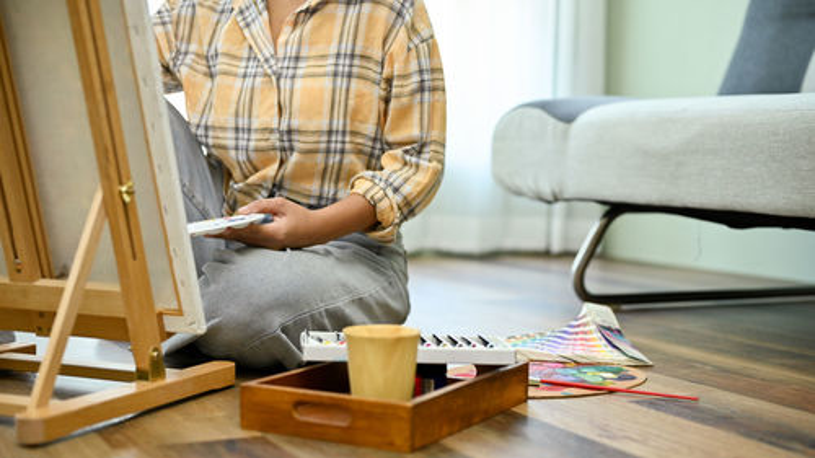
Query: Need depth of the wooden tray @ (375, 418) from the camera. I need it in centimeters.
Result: About 147.0 cm
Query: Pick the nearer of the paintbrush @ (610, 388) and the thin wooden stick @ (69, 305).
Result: The thin wooden stick
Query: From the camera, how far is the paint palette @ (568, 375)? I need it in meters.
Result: About 1.806 m
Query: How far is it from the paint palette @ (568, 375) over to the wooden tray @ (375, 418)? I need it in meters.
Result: About 0.419 m
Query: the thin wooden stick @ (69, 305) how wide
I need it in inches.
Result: About 0.8 in
